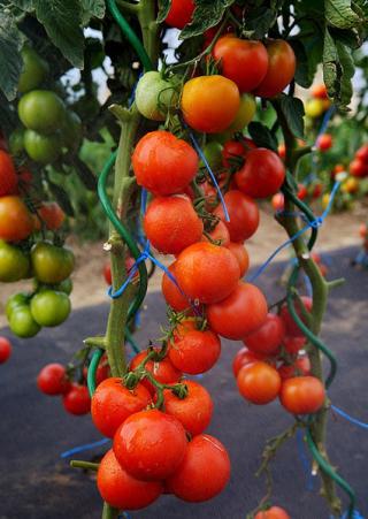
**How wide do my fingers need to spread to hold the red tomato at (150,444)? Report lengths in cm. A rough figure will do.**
A gripper closing on the red tomato at (150,444) needs an opening of about 6 cm.

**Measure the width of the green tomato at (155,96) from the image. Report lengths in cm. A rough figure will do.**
From the image, the width of the green tomato at (155,96) is estimated at 5 cm.

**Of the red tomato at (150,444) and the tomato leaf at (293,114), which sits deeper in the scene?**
Out of the red tomato at (150,444) and the tomato leaf at (293,114), the one further from the camera is the tomato leaf.

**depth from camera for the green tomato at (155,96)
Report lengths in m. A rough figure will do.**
The camera is separated from the green tomato at (155,96) by 0.84 m.

